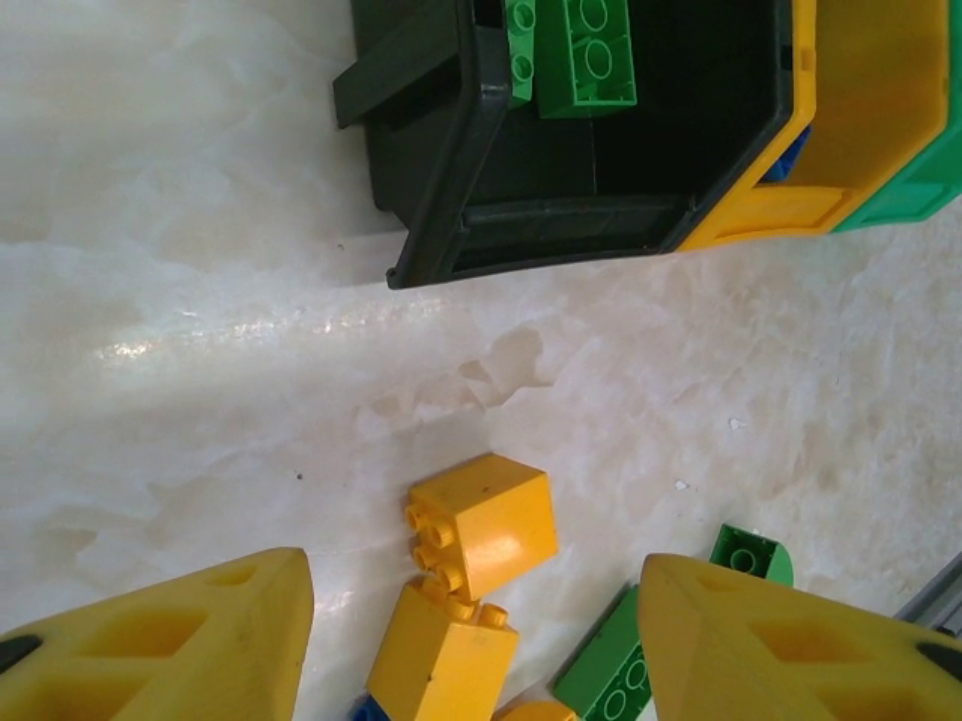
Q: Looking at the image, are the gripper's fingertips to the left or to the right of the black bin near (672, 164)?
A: left
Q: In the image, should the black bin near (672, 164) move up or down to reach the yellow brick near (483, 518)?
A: down
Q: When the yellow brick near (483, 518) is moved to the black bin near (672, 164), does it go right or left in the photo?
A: right
